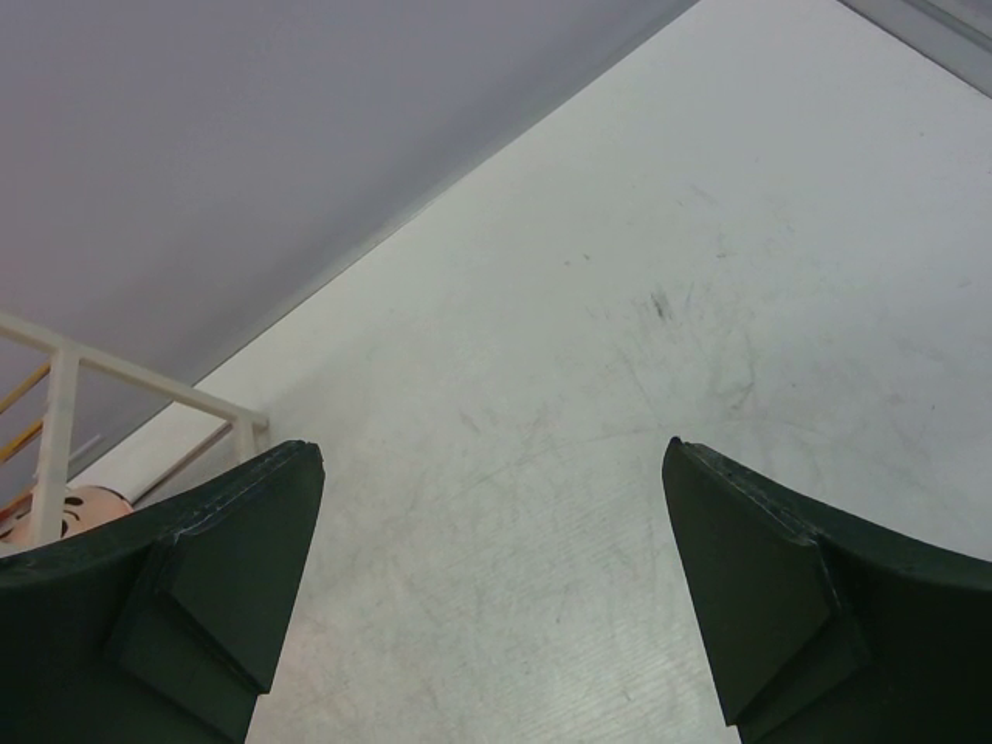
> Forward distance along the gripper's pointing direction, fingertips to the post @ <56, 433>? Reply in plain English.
Something like 149 mm.
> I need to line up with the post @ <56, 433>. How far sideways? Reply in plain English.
It's 292 mm left.
